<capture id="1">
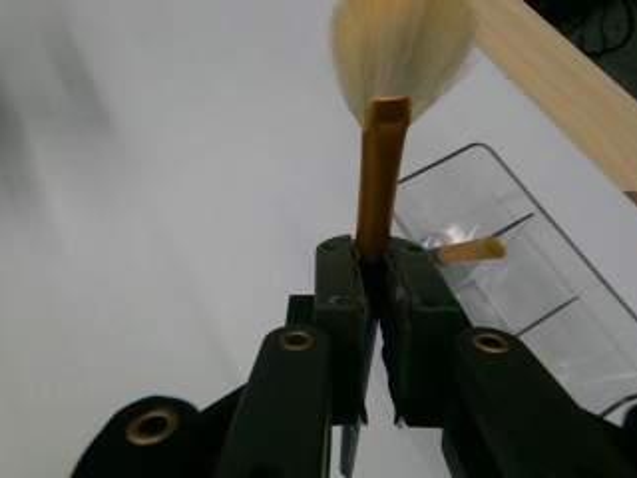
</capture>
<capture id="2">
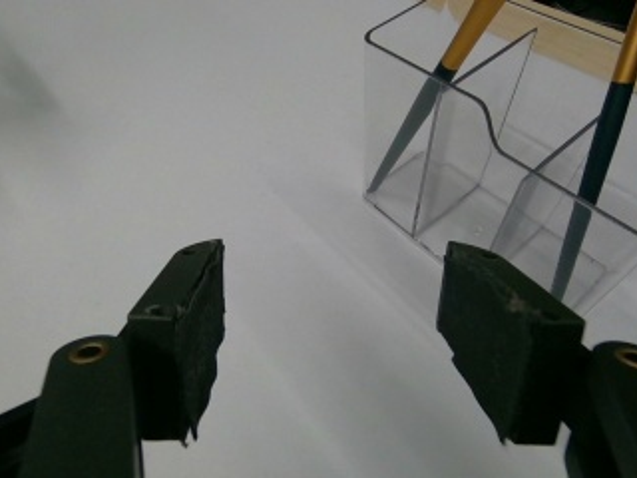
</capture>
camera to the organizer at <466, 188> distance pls 0.185 m.
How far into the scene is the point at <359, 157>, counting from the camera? 0.275 m.
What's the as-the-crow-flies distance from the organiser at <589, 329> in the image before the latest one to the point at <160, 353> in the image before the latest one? 0.244 m.
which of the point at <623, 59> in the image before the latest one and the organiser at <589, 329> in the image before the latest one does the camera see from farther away The point at <623, 59> in the image before the latest one.
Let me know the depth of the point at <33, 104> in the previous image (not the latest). 0.360 m.
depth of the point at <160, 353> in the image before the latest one 0.272 m.
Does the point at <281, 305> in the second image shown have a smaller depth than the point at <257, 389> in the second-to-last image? No.
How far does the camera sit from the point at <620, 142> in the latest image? 0.191 m.
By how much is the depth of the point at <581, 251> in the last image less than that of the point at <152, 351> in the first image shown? 0.115 m.
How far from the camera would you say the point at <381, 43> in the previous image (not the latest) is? 0.080 m.
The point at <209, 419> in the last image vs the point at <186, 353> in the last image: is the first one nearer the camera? No.
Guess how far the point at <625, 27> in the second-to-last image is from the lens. 1.298 m.
